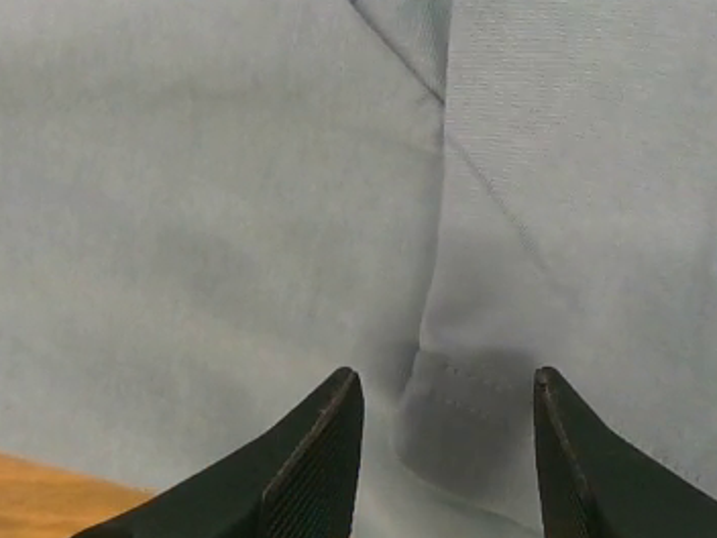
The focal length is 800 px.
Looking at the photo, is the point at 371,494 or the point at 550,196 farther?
the point at 371,494

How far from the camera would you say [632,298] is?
15.5 cm

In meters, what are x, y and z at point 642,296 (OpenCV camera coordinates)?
(0.057, 0.005, 0.155)

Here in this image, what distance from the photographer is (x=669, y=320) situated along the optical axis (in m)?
0.155

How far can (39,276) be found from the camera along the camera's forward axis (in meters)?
0.183

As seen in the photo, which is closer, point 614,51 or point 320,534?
point 320,534

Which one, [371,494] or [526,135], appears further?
[371,494]

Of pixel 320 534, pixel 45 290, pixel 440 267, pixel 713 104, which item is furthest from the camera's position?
pixel 45 290

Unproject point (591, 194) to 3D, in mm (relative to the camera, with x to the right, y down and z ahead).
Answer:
(45, -15, 152)

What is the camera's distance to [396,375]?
0.171m

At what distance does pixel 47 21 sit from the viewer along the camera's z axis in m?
0.167

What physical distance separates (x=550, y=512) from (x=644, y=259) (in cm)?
6.0

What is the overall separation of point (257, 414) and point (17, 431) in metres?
0.059

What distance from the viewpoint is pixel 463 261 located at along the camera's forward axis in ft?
0.528

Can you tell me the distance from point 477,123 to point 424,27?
2.0 cm

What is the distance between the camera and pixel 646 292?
0.154 m

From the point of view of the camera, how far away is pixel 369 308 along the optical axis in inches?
6.62

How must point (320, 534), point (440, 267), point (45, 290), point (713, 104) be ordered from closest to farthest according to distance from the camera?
point (320, 534), point (713, 104), point (440, 267), point (45, 290)

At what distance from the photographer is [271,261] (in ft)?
0.558

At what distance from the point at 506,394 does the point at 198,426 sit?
7.0cm

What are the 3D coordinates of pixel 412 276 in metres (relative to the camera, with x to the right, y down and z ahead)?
(0.011, 0.001, 0.164)

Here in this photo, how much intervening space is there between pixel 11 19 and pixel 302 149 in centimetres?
6.3

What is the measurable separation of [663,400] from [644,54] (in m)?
0.070
